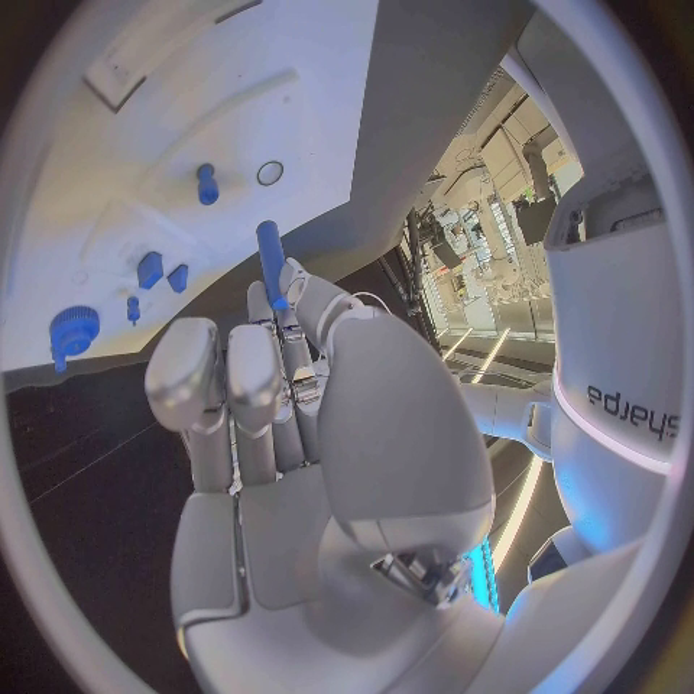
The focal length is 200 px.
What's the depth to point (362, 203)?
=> 25.7 centimetres
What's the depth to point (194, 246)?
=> 14.2 centimetres
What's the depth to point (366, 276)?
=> 65.3 centimetres
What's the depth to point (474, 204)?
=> 203.3 centimetres
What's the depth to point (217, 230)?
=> 14.7 centimetres
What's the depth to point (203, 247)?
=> 15.3 centimetres
